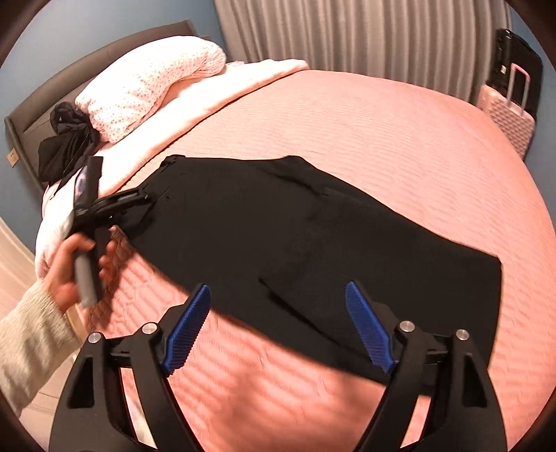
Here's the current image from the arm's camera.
Give me the depth of the quilted salmon-pink cover located at (382, 132). Measure in inches. 17.6
Please report the distance between the lens and the pink bed located at (399, 138). Measure in inches. 16.7
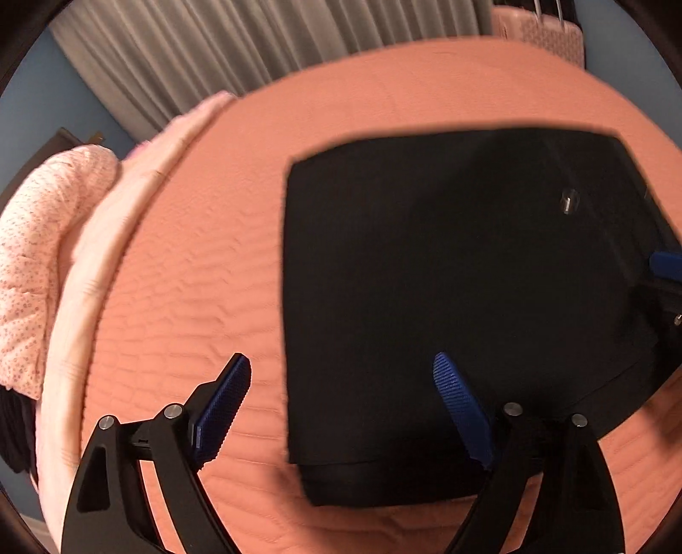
Give me the depth of the bed located at (191, 276). Measure in inches. 10.2
Please report the distance between the lens and pixel (492, 351). Measure in inches. 5.1
